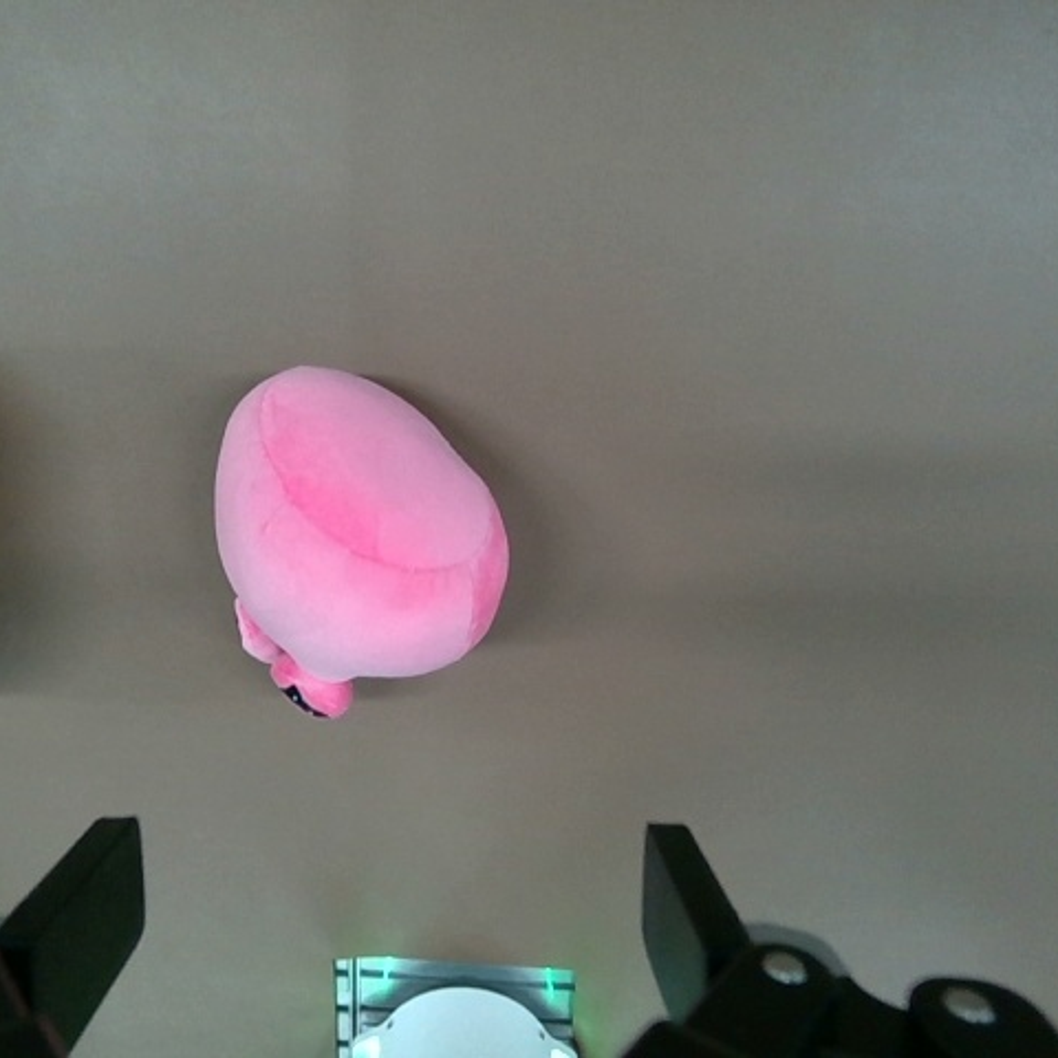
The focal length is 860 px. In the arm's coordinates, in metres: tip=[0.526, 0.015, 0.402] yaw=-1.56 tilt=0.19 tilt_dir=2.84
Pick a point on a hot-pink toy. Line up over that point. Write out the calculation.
Hot-pink toy: pixel (364, 530)
Going straight down, the gripper lands at: (467, 472)
Gap right in the image ≈ -0.049 m
Gap up in the image ≈ -0.017 m
Image right, in the arm's axes = (cos(yaw), sin(yaw)) = (cos(-1.56), sin(-1.56)) = (0.011, -1.000)
Image up, in the arm's axes = (-sin(yaw), cos(yaw)) = (1.000, 0.011)
Move = gap right * image right + gap up * image up = -0.049 * (0.011, -1.000) + (-0.017) * (1.000, 0.011) = (-0.018, 0.049) m
New position = tip + move = (0.526, 0.015) + (-0.018, 0.049) = (0.508, 0.064) m
Distance to move = sqrt((-0.018)^2 + 0.049^2) = 0.052 m
Already lined up (within 0.02 m)? 0.052 >= 0.02, so no
